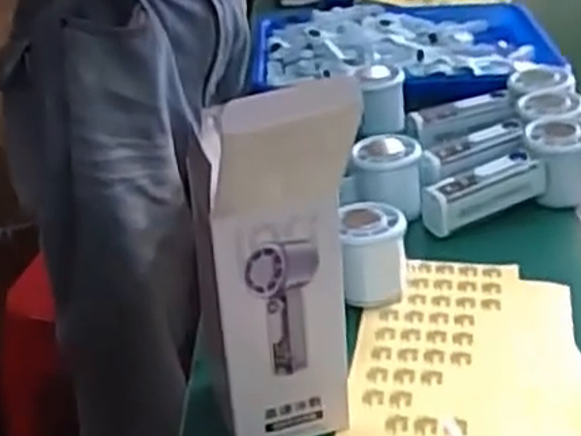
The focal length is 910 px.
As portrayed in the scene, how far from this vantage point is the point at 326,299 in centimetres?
50.1

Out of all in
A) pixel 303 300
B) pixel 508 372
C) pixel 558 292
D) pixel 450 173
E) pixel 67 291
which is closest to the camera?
pixel 303 300

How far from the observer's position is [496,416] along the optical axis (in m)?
0.541

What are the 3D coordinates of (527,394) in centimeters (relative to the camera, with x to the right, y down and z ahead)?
(13.9, 10.4, 55.0)

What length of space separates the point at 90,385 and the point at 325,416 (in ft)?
1.656

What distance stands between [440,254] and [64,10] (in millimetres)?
405

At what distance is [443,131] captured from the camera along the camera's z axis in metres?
0.840

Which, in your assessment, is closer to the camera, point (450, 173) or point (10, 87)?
point (450, 173)

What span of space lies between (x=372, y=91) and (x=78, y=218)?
312 millimetres

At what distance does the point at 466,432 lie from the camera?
53.5cm

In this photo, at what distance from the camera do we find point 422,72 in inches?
38.57

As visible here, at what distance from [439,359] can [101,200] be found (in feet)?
1.281

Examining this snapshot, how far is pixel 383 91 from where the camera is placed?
2.872 ft

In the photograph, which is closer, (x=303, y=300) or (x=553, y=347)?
(x=303, y=300)

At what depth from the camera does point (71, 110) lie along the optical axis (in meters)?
0.827

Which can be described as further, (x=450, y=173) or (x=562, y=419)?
(x=450, y=173)

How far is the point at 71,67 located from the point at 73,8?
0.054 meters

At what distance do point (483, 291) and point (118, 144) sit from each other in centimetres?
36.6

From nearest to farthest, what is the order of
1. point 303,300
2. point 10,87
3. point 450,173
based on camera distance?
point 303,300 → point 450,173 → point 10,87

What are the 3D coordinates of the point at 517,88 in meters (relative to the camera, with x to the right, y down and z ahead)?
(0.207, -0.118, 0.845)

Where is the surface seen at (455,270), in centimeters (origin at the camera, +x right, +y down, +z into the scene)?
(12.1, 3.9, 68.1)

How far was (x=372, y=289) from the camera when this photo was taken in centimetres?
65.7

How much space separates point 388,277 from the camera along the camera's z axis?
2.159ft
